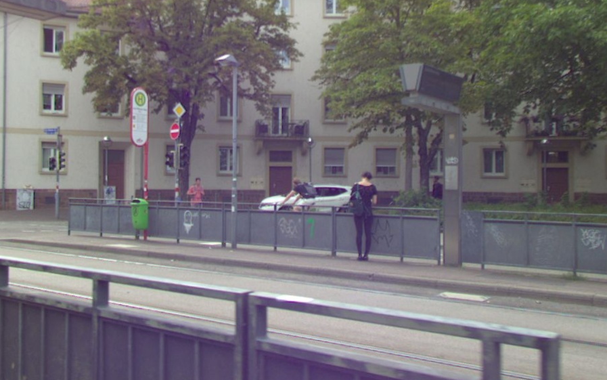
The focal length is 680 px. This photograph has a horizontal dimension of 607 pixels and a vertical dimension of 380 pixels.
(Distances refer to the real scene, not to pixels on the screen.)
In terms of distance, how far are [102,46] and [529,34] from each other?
57.5ft

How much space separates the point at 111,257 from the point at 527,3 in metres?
16.9

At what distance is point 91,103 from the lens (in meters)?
35.0

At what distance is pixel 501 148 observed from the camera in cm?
3967

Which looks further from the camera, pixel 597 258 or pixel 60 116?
pixel 60 116

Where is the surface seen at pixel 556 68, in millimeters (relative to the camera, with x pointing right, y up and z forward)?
(7973, 3792, 22414)

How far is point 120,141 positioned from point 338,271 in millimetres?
27432

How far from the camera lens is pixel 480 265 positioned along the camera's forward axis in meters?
11.7

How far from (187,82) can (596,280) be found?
25643 millimetres

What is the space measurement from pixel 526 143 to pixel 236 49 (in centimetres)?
1715

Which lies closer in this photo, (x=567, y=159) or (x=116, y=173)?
(x=116, y=173)

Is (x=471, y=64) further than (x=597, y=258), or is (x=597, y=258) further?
(x=471, y=64)

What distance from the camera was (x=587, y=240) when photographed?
10.8 m

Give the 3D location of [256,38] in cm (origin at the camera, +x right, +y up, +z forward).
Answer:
(-244, 750, 3405)

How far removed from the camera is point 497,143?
39.4 m

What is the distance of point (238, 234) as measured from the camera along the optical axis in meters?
14.6

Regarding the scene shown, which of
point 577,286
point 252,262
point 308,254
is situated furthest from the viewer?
point 308,254

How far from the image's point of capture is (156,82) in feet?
96.6

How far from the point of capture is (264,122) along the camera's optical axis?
127 ft

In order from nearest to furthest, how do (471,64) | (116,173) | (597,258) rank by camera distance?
1. (597,258)
2. (471,64)
3. (116,173)

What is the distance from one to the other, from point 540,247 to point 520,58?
12.4m

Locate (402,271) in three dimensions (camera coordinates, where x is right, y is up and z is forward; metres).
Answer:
(1.44, -1.16, 10.27)

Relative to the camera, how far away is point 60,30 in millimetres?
34219
